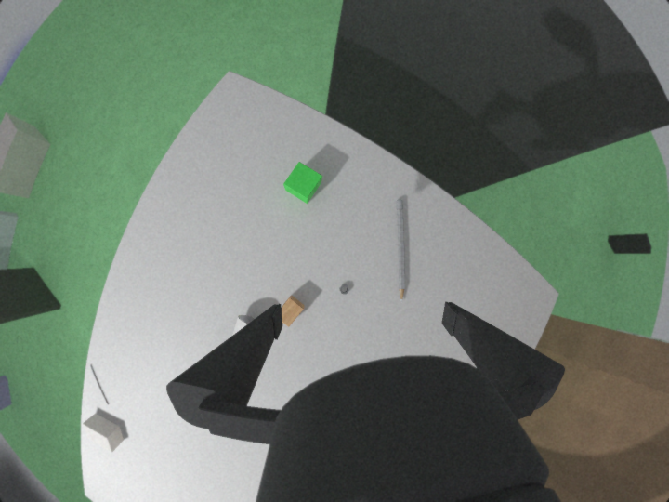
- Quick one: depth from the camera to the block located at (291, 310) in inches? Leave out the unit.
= 10.1
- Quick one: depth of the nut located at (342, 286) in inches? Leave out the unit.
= 10.8
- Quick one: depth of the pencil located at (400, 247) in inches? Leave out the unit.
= 11.0
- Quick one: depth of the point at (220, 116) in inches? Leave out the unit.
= 10.4
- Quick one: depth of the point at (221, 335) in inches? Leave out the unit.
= 10.5
